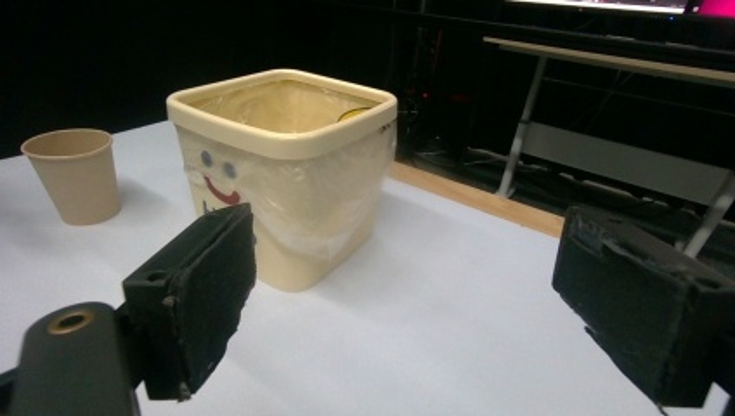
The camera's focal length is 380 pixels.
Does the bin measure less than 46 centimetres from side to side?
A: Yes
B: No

A

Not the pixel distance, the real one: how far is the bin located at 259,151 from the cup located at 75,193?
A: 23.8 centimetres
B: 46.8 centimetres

A

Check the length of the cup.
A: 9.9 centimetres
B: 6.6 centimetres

A

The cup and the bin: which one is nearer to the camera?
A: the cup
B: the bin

B

